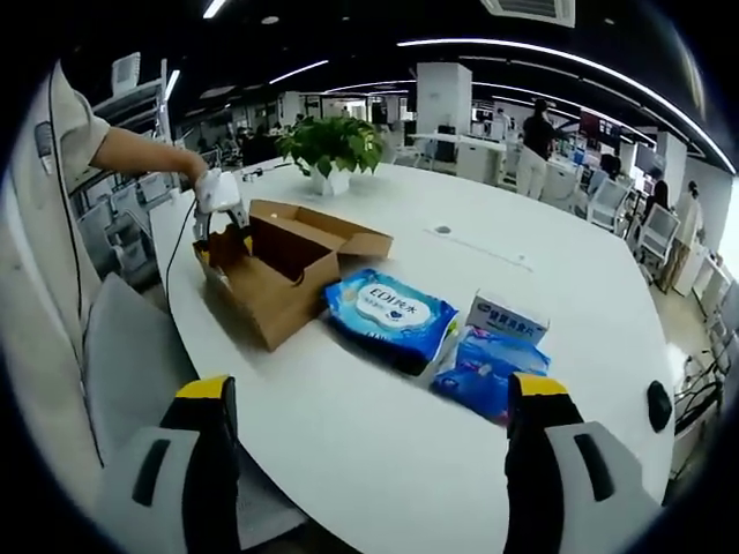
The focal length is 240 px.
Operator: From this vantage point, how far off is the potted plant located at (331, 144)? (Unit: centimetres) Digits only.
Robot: 69.5
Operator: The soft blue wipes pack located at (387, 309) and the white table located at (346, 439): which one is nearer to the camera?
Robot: white table
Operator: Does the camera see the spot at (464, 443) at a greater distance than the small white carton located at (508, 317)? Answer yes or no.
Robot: no
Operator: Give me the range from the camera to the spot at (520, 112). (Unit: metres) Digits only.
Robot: 4.383
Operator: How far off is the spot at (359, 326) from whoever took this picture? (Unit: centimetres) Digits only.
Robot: 30.7
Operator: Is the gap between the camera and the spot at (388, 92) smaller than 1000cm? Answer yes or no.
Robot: yes
